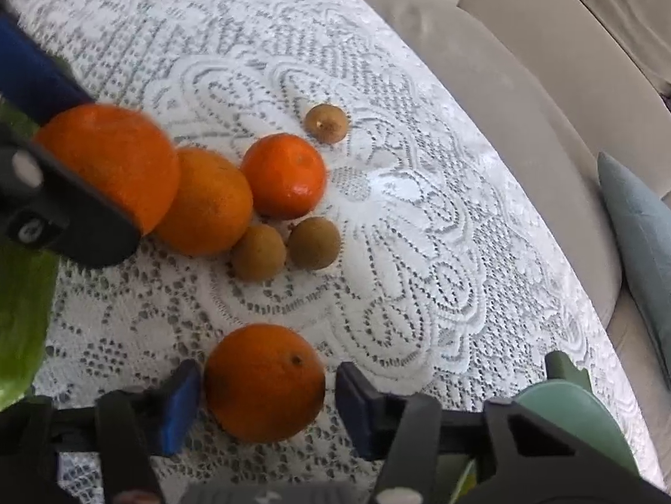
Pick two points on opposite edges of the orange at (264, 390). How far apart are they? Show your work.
Real size ~ 3.9 cm
Opposite edges: (264, 324), (264, 442)
Size in the image = 442 - 324 = 118 px
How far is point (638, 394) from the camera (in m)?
0.41
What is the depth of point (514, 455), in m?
0.06
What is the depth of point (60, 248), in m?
0.09
